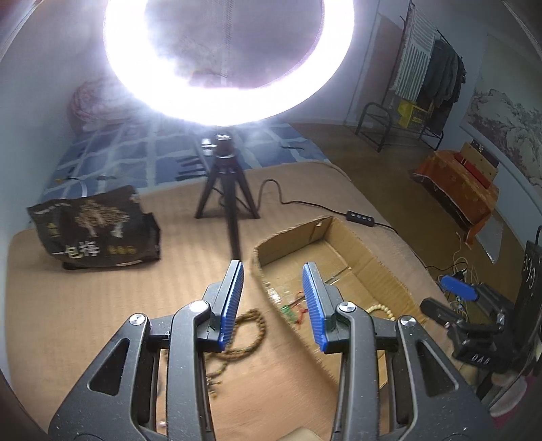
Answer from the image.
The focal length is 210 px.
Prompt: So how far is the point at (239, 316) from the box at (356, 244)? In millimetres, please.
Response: 216

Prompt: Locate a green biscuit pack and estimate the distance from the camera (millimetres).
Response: No green biscuit pack in view.

